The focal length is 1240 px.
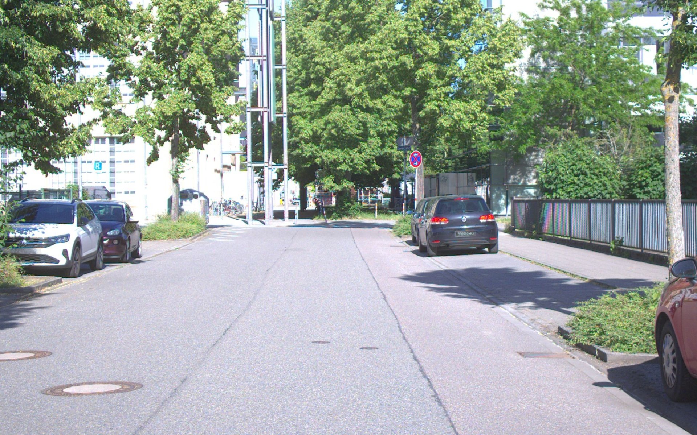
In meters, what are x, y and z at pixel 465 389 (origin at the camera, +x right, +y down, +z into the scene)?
(0.93, 1.36, 9.67)

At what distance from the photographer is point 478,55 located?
43393mm

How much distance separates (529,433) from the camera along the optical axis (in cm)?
786

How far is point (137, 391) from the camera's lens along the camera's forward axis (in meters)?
9.48

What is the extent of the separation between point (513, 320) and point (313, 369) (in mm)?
4873

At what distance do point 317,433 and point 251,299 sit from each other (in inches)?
374

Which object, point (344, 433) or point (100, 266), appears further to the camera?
point (100, 266)

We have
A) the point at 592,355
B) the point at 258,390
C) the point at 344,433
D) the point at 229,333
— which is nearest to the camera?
the point at 344,433

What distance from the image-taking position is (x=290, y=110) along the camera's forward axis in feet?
222

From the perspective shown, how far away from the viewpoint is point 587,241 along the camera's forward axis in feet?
103

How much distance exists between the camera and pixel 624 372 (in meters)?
10.6

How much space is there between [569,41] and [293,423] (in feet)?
187

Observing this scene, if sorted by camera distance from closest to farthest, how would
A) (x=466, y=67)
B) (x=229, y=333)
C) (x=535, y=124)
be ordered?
(x=229, y=333) → (x=466, y=67) → (x=535, y=124)

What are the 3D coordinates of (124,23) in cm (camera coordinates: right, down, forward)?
(-401, -341, 2246)

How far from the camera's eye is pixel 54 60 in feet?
69.0

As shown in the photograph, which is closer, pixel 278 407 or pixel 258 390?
pixel 278 407

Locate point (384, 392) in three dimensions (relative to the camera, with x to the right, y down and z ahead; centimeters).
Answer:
(29, 136, 945)

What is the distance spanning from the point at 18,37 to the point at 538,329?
33.3 ft

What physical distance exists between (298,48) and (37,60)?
49627mm

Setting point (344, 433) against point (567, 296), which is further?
point (567, 296)

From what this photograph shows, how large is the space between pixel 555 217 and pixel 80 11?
19.0 m

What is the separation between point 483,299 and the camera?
1788cm

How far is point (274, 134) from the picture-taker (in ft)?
245
